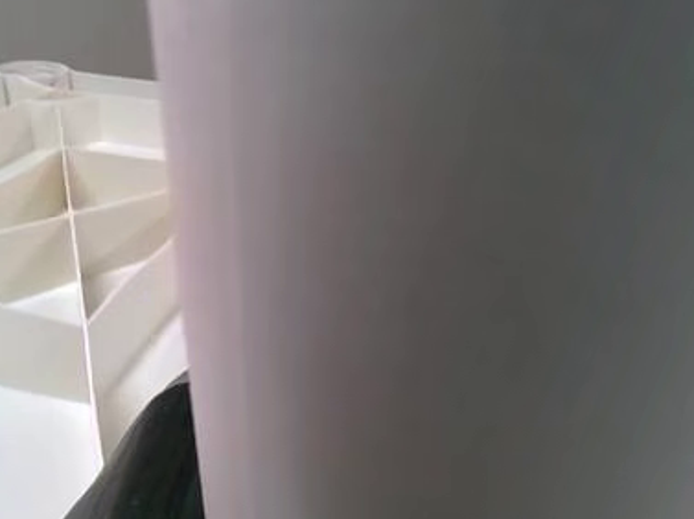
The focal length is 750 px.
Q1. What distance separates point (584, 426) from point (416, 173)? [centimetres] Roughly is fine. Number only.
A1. 2

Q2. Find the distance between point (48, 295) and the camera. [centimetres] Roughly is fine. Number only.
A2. 27

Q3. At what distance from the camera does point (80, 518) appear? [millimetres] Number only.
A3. 63

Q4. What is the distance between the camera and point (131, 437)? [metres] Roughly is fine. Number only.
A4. 0.07

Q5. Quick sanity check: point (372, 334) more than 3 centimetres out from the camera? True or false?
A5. true

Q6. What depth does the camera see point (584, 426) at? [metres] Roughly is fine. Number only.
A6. 0.05

